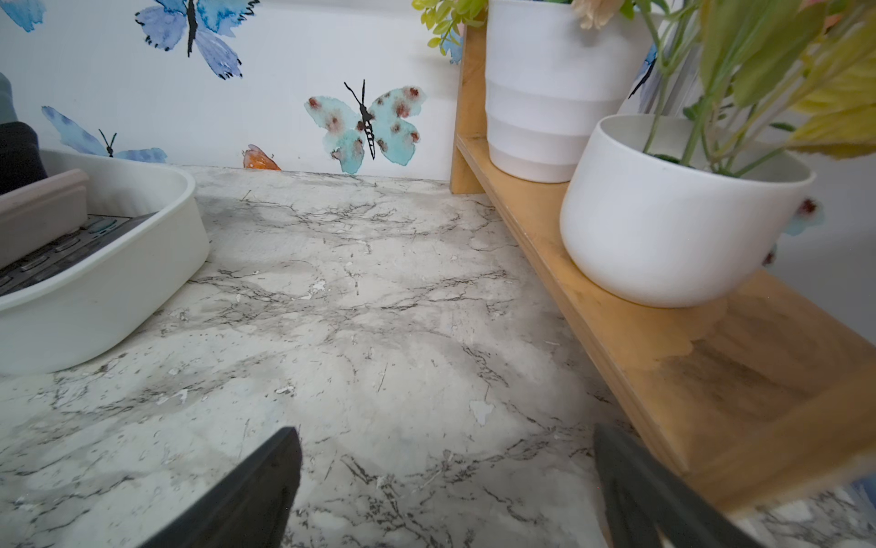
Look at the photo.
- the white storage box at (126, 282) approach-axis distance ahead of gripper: 11.0 cm.
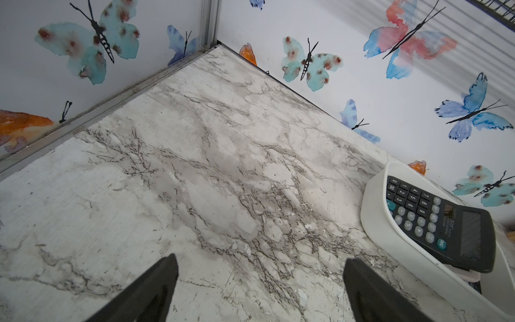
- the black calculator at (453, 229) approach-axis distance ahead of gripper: 14.3 cm.
